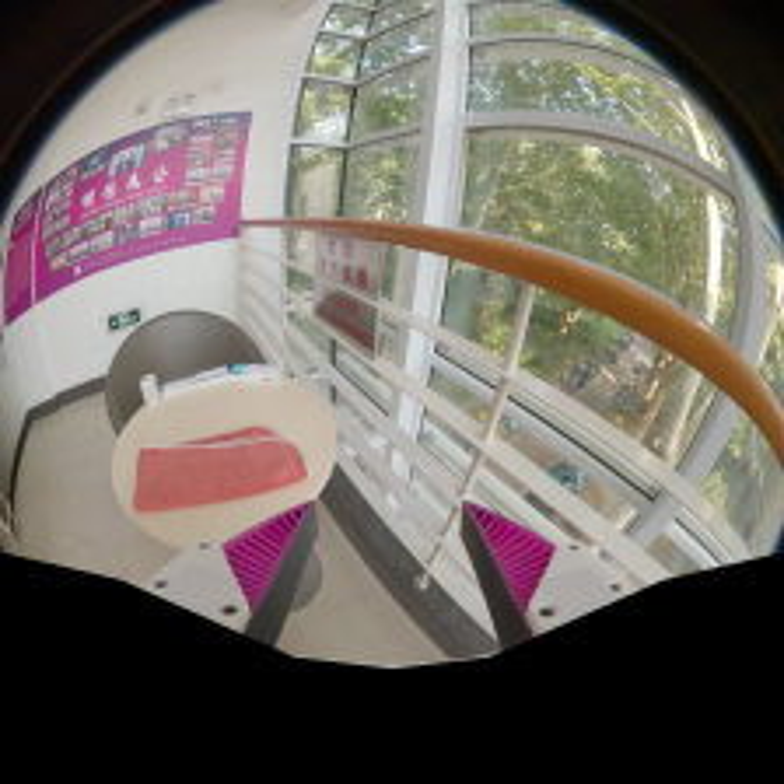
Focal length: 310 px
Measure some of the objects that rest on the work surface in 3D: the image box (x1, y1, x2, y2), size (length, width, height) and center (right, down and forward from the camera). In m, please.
red folded towel: [133, 427, 308, 511], [0.382, 0.178, 0.027], [-0.366, 0.153, 0.525] m

